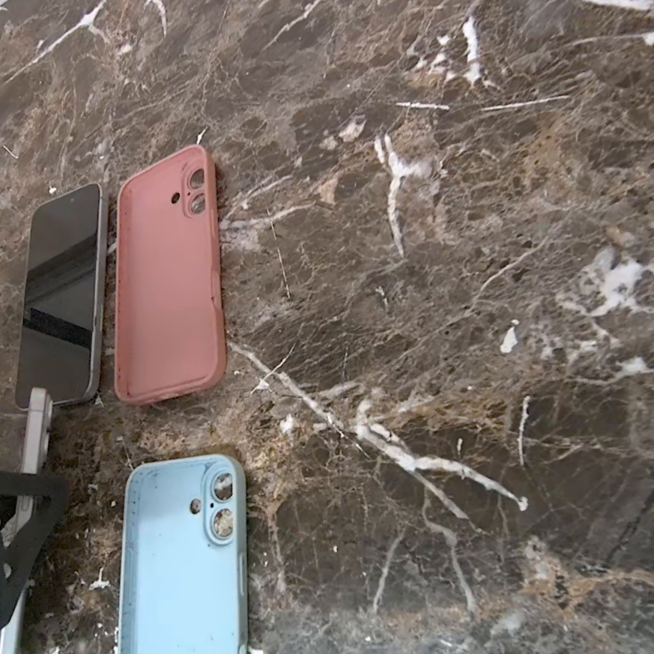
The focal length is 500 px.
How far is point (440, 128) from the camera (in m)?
0.263
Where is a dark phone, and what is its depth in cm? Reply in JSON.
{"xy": [61, 322], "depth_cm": 33.9}
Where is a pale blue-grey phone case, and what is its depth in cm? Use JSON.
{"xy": [181, 572], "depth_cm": 26.5}
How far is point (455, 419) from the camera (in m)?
0.227
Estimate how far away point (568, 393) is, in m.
0.211
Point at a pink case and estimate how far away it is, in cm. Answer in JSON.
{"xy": [166, 294], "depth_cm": 31.2}
